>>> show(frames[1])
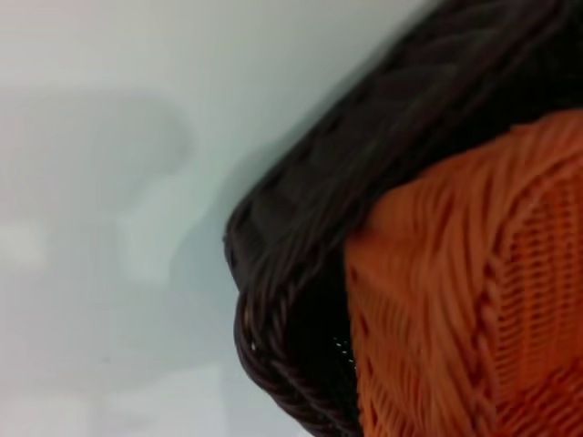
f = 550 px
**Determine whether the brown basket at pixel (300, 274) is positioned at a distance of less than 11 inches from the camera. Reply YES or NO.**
YES

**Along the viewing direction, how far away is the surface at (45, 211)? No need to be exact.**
9 inches

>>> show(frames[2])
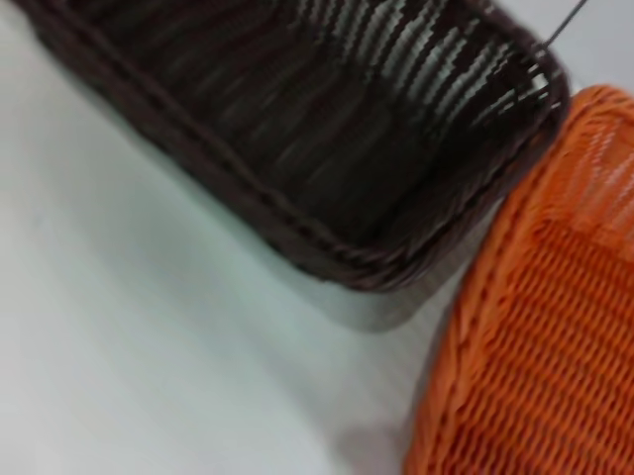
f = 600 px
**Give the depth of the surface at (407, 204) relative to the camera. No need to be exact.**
14 inches

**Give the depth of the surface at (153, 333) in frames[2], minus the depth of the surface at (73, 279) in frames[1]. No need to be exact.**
2 inches

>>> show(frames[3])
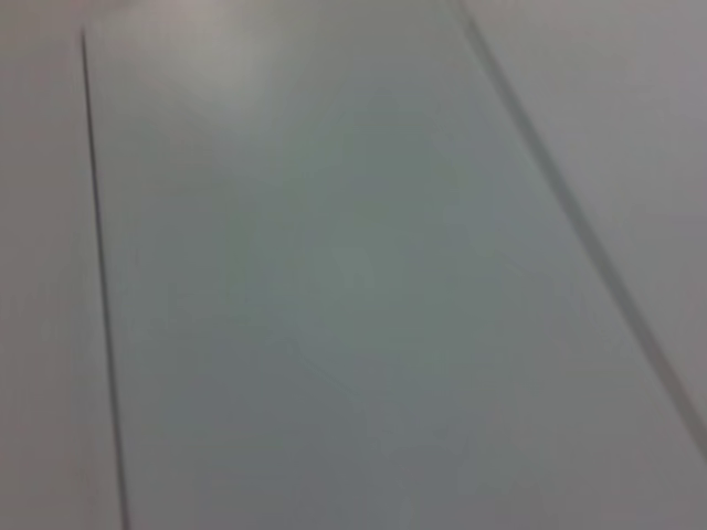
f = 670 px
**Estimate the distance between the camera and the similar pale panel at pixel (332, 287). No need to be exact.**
20 inches

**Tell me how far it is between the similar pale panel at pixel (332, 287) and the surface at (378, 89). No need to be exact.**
8 inches

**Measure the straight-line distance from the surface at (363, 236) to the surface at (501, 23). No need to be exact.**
10 inches

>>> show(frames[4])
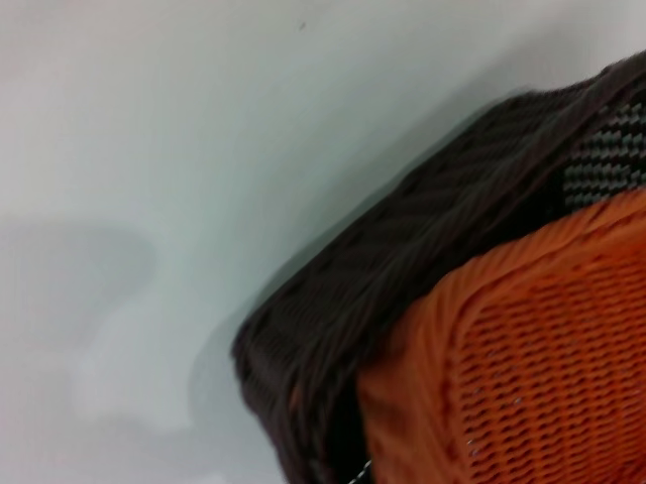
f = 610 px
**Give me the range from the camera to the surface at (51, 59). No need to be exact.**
8 inches

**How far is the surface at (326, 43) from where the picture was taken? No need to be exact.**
11 inches

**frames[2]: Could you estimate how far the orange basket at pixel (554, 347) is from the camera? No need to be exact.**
13 inches

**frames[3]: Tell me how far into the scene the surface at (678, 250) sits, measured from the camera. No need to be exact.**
17 inches

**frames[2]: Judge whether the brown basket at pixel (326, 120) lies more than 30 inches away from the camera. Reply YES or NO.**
NO

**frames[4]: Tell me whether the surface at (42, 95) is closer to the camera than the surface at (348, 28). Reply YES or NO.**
YES

